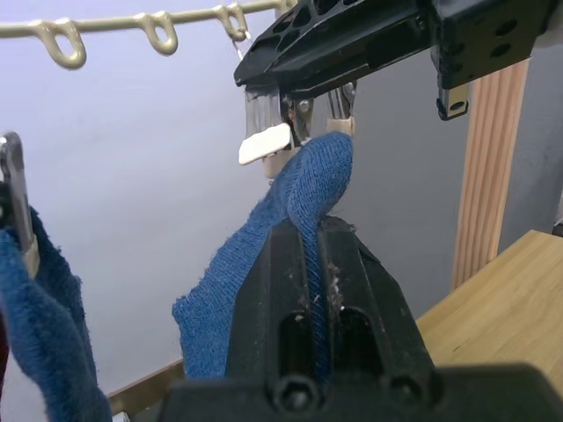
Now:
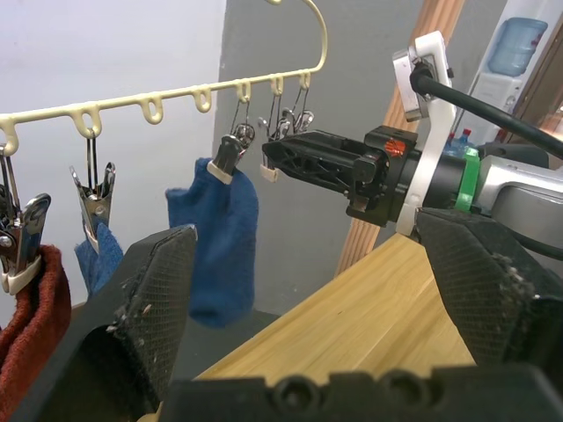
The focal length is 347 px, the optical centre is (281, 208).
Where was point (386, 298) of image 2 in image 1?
[533, 321]
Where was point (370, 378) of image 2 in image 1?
on the gripper
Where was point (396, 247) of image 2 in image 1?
[535, 248]
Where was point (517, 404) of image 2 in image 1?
on the gripper
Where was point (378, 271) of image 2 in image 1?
[511, 283]
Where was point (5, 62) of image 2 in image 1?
[94, 134]
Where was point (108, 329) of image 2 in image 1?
on the gripper
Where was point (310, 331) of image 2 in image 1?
hidden
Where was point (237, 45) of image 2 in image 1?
hidden
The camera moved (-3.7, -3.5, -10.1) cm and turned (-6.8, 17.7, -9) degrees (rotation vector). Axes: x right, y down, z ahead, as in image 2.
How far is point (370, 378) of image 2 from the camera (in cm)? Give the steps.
Same point in image 1: it moves with the camera, so can't triangulate
Estimated depth ≈ 5.4 cm
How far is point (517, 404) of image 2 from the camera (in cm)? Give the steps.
Same point in image 1: it moves with the camera, so can't triangulate
Estimated depth ≈ 4.7 cm
